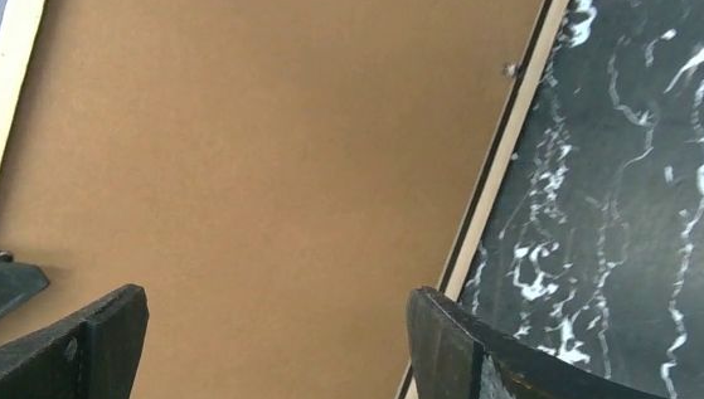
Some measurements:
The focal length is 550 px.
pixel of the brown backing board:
<271, 154>
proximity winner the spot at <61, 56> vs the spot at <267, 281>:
The spot at <61, 56>.
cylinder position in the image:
Cylinder not visible.
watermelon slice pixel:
Watermelon slice not found.
